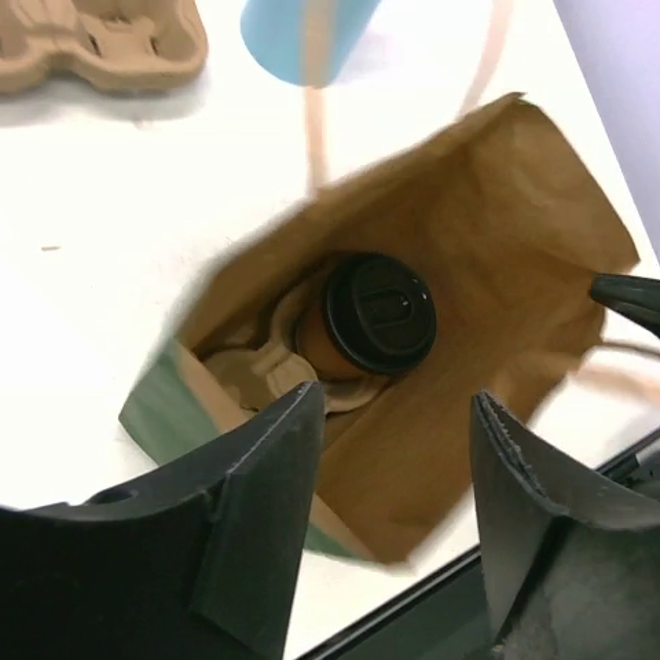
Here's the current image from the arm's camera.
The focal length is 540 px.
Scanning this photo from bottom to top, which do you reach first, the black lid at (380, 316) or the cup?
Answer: the black lid
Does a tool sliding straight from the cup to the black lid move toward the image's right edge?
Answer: yes
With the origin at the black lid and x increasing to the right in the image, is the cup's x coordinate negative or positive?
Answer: negative
